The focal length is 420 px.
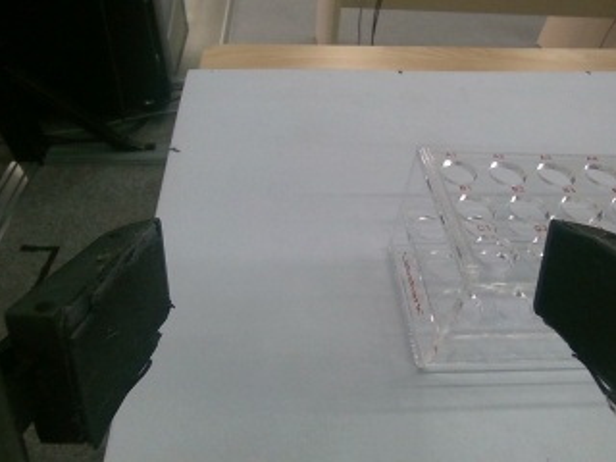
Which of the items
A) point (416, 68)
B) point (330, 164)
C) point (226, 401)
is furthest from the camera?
point (416, 68)

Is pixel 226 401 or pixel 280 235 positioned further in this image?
pixel 280 235

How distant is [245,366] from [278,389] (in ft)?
0.06

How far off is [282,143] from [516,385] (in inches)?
8.62

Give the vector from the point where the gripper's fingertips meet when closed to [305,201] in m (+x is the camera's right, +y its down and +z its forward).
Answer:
(-0.012, -0.022, 0.164)

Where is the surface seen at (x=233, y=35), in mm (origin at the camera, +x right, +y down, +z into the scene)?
(-361, -955, 2036)

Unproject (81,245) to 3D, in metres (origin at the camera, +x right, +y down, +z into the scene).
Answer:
(-0.603, 0.039, 1.110)

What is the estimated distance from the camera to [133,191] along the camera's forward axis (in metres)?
1.26

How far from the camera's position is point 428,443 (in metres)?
0.18

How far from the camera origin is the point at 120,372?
73mm

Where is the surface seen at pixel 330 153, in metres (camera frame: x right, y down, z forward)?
(0.017, -0.058, 0.312)

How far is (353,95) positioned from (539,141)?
6.27 inches

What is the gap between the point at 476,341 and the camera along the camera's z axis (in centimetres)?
21.1

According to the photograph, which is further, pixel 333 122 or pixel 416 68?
pixel 416 68

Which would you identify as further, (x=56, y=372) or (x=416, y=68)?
(x=416, y=68)

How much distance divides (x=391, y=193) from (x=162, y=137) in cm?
132.4

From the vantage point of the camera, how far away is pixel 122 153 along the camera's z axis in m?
1.38

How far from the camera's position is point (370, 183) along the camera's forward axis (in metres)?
0.29

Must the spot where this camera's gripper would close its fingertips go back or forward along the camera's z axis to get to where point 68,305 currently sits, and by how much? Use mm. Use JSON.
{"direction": "back", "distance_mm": 51}

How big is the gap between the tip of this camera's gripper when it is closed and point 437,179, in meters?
0.09

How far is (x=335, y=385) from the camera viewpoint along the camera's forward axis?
0.632 ft

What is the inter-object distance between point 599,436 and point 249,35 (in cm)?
218.1

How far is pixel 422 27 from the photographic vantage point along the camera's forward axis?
2106 mm

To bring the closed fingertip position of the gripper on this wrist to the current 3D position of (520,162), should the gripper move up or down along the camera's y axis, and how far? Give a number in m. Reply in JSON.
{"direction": "up", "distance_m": 0.035}

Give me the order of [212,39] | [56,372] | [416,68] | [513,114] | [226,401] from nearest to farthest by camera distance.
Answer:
[56,372], [226,401], [513,114], [416,68], [212,39]

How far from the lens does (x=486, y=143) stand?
0.33 meters

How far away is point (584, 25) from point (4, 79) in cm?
208.6
